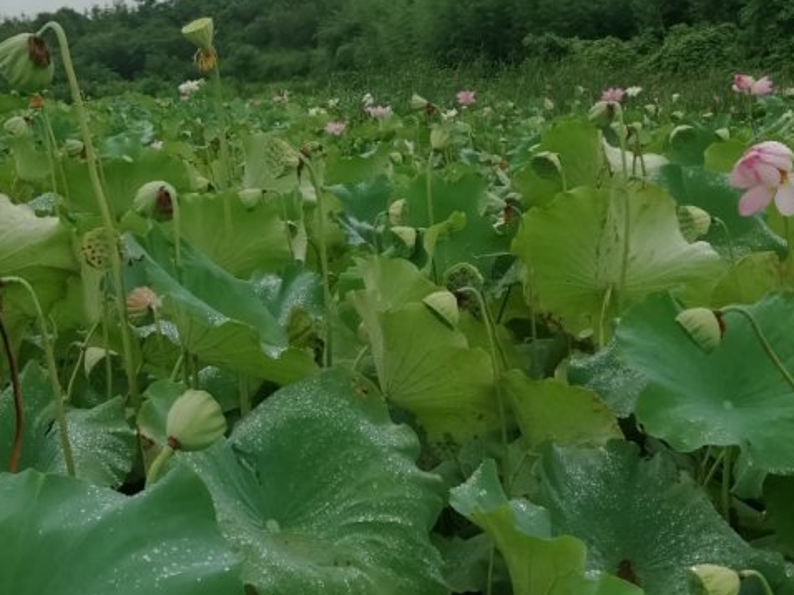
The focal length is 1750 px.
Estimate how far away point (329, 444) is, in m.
2.087
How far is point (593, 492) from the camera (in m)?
2.143
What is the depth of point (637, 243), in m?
3.016
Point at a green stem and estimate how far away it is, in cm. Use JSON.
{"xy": [102, 210], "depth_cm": 230.9}
